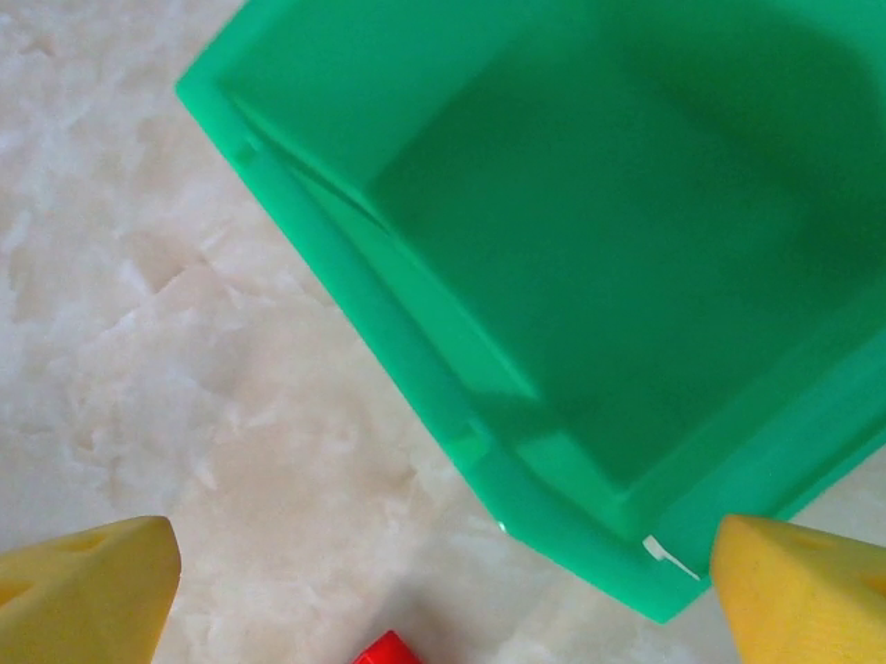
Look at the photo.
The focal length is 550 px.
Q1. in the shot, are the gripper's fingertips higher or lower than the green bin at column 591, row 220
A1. The gripper's fingertips are lower in the shot.

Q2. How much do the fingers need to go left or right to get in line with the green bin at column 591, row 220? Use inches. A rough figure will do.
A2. Should be 2 in to the right.

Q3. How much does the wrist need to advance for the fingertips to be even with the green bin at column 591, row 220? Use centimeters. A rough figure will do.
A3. Approximately 11 cm.

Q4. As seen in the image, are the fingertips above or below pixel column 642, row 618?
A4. The fingertips appear above pixel column 642, row 618 in the image.

